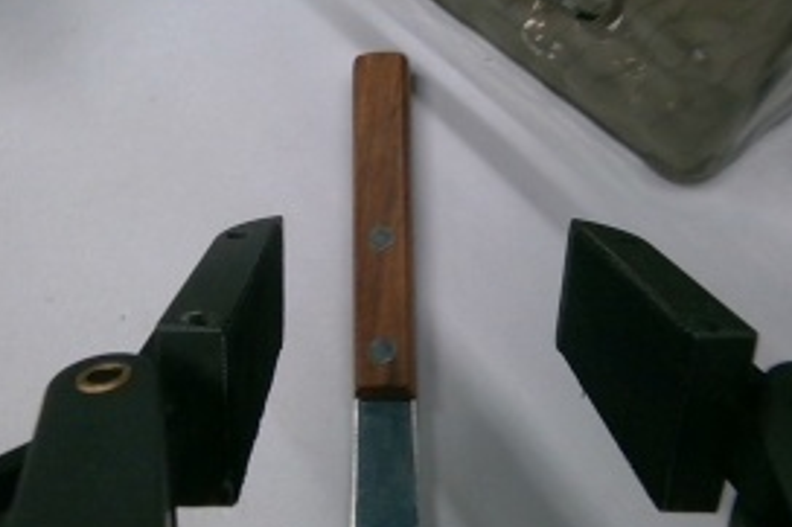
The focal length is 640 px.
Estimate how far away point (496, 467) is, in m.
0.131
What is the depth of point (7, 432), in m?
0.149
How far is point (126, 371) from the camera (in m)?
0.067
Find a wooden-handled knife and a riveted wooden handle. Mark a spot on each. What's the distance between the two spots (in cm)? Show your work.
Wooden-handled knife: at (385, 522), depth ≈ 12.4 cm
Riveted wooden handle: at (385, 342), depth ≈ 13.8 cm
Gap across the image ≈ 3.3 cm
Depth gap = 13.8 − 12.4 = 1.4 cm
Total distance = √(gap across the image² + depth gap²) = √(3.3² + 1.4²) = 3.6 cm
